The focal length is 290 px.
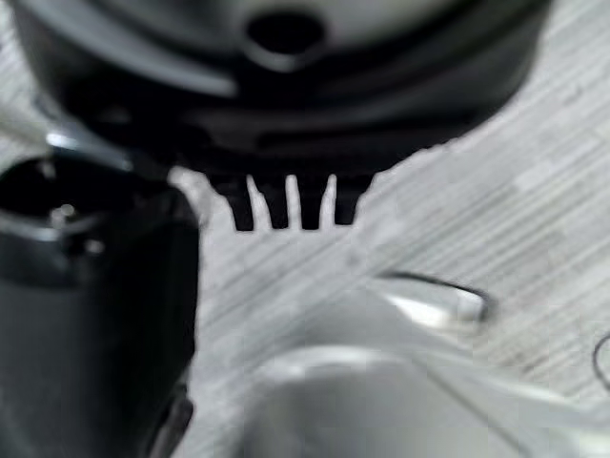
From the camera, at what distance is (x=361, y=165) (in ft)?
0.255

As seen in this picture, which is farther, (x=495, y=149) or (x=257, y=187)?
(x=495, y=149)

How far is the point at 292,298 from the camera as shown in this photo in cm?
72.9

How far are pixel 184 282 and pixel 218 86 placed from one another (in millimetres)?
72

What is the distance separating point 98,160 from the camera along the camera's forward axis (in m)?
0.078

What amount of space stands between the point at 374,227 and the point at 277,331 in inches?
13.99

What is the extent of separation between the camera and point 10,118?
1.069ft

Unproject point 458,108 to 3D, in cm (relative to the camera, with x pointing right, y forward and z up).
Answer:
(3.7, 6.9, 3.1)

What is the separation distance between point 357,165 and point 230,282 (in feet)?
2.464

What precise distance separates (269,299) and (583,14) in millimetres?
965

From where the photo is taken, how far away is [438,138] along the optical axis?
2.87 inches

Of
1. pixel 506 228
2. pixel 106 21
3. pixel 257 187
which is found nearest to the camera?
pixel 106 21

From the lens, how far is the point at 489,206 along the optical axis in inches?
25.01

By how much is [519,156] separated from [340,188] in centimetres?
71.3

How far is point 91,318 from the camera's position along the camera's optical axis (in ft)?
0.233

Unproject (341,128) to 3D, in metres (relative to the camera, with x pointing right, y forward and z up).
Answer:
(0.008, 0.065, 0.025)

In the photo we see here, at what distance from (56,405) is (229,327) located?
72.4 centimetres

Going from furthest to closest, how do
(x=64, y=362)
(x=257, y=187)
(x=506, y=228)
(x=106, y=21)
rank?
1. (x=506, y=228)
2. (x=257, y=187)
3. (x=64, y=362)
4. (x=106, y=21)

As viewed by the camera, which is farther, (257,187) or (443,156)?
(443,156)

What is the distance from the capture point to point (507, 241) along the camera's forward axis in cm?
62.3

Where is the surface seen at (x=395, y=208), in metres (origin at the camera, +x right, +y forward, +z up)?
(0.216, 0.680, 0.072)

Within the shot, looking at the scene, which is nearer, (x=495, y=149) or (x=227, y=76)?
(x=227, y=76)

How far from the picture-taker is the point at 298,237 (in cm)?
73.9
